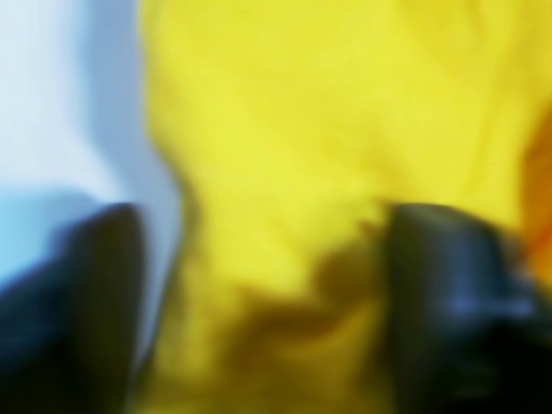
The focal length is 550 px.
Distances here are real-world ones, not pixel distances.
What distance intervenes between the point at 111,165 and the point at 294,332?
0.174ft

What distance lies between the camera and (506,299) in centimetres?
7.8

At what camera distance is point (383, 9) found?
4.74 inches

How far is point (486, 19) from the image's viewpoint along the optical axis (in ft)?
0.408

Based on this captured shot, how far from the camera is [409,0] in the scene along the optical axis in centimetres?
12.2

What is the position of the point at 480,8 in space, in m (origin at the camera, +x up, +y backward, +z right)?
(0.042, -0.124, 0.044)

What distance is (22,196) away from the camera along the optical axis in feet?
0.390

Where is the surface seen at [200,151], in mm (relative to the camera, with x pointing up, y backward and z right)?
(10, -106, -14)

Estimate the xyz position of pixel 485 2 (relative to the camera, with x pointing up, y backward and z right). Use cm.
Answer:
(4.4, -12.5, 4.5)

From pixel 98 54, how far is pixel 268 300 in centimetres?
6.5

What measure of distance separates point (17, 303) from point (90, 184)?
0.044 metres

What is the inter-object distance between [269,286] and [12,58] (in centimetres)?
7.5

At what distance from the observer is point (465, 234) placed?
8.4cm

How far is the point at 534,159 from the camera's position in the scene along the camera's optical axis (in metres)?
0.123

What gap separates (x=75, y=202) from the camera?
118 millimetres

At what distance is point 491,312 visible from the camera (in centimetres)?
7.7

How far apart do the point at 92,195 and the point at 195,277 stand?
3.3cm

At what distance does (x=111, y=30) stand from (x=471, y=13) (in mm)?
77
